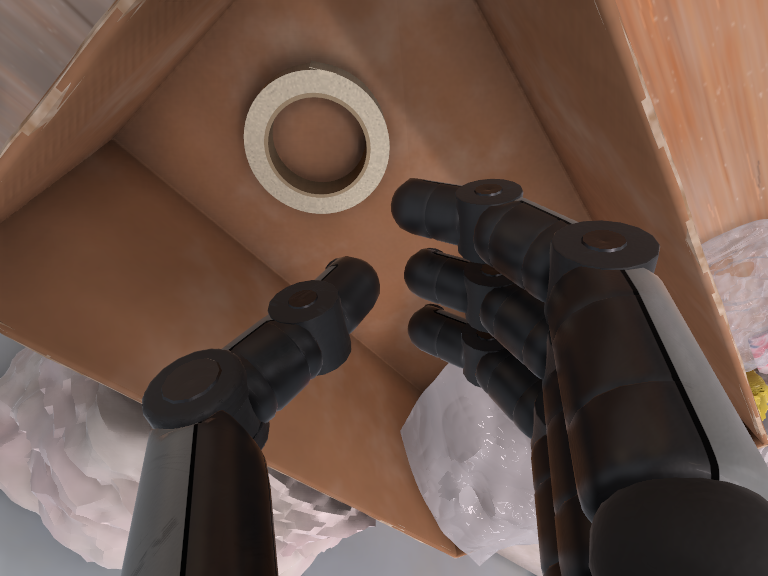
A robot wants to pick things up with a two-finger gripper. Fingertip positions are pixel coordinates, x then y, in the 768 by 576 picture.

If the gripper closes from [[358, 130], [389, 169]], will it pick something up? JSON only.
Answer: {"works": false, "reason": "finger_hits_object"}

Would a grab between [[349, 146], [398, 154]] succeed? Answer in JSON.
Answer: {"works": true}

